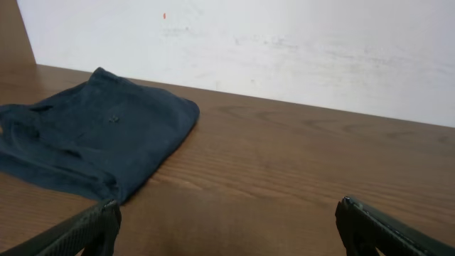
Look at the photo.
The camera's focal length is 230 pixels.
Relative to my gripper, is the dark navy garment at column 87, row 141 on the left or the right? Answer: left
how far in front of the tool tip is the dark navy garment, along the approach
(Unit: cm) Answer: 21.5 centimeters
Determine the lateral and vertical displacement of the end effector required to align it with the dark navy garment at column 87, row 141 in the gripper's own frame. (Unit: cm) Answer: left 20.2 centimeters and down 9.0 centimeters
